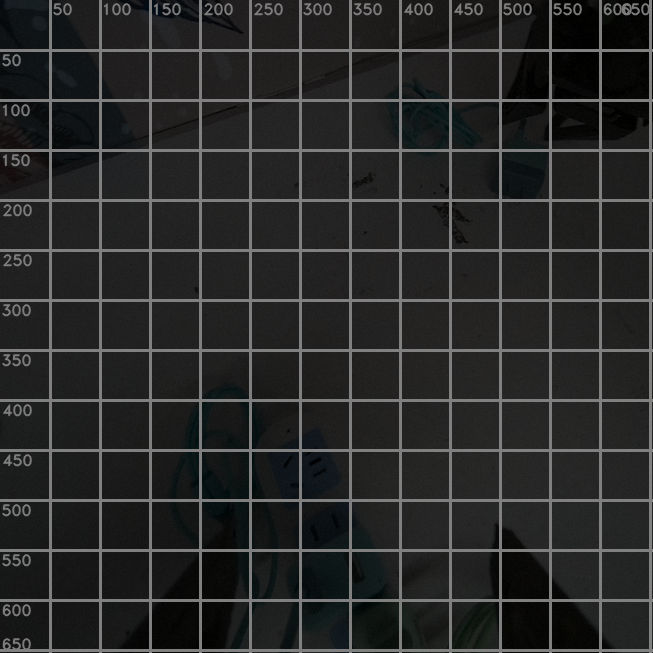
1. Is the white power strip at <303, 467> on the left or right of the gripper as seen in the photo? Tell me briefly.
Left.
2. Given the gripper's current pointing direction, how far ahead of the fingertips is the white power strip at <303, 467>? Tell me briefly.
Looks like 110mm.
